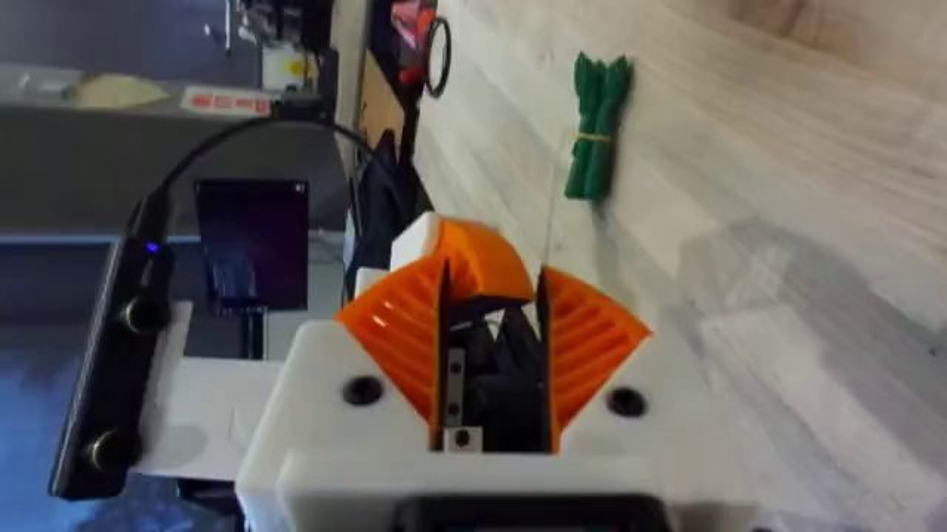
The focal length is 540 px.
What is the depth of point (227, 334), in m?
2.488
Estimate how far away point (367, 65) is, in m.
1.749
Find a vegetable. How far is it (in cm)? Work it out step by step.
Location: (595, 120)
Edge pixels: (593, 201), (604, 61)
Size in pixels = √((604 − 593)² + (201 − 61)²) = 140 px
Real size ≈ 9.4 cm
Depth = focal length × real size ÷ size in pixels = 540 × 9.4 ÷ 140 = 36.3 cm
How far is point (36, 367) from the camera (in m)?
2.299
